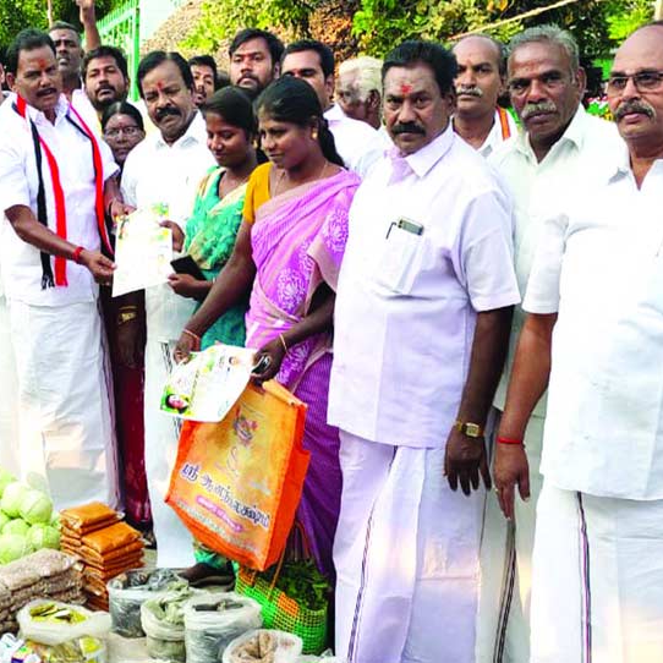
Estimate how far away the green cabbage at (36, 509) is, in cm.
462.9
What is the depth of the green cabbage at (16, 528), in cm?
455.1
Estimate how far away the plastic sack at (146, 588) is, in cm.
408.2
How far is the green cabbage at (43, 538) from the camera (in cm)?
451.6
